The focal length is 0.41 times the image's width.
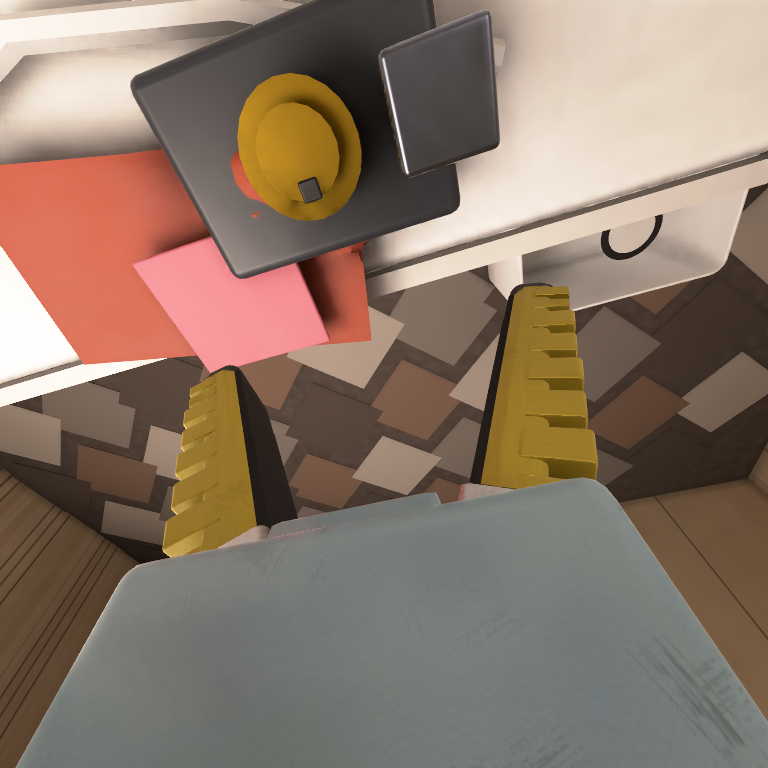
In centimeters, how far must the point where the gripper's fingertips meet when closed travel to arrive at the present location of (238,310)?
11.8

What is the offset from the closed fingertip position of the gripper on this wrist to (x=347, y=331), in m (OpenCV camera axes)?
(-0.022, -0.026, 0.098)

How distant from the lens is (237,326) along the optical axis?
218 mm

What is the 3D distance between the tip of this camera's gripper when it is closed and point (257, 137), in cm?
9.2

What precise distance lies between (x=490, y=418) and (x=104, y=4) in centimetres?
24.5

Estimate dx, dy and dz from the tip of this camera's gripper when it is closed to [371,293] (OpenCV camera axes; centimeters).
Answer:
(-0.6, -5.5, 10.9)

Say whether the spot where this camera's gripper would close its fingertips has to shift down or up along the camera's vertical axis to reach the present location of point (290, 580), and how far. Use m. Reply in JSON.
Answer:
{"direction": "down", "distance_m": 0.039}

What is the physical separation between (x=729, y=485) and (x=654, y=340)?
3.686 ft

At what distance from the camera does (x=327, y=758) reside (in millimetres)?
33

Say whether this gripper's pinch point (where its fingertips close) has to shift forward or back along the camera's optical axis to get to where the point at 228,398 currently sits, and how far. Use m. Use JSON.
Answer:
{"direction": "back", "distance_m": 0.023}

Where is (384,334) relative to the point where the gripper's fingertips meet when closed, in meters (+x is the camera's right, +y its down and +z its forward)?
(0.005, -0.155, 0.997)

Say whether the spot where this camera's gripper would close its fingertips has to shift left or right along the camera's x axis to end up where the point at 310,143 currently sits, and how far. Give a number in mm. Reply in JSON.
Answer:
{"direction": "left", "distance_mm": 24}

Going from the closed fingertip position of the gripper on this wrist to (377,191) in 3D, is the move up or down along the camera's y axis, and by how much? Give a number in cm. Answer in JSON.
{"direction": "up", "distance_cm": 8.3}

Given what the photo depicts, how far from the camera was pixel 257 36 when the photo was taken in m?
0.133

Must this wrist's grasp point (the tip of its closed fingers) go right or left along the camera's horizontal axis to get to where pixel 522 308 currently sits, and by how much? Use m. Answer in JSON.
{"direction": "right", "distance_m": 0.048}

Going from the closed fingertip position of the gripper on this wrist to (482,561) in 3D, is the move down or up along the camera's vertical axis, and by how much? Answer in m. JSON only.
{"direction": "down", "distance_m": 0.033}

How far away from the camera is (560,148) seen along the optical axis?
20.1 centimetres

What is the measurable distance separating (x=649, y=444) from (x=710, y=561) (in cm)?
55.5

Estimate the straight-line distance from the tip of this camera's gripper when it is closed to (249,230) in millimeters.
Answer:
100

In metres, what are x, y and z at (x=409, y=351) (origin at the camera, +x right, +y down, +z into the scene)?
(0.089, -0.113, 1.185)
